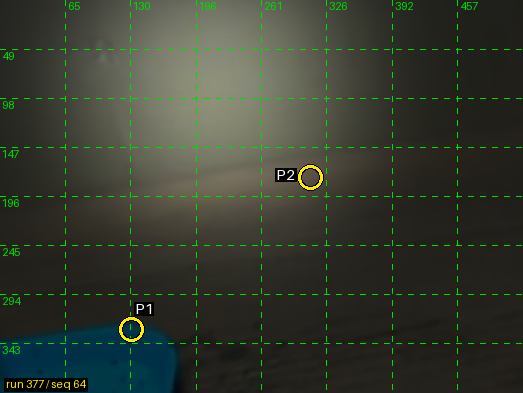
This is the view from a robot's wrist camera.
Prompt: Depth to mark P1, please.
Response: Measured from the camera, mark P1 is 413 mm away.

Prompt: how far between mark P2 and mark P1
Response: In the real scene, mark P2 and mark P1 are separated by 235 mm, point to point.

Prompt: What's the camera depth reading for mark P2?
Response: Seen from the camera, mark P2 lies at a depth of 597 mm.

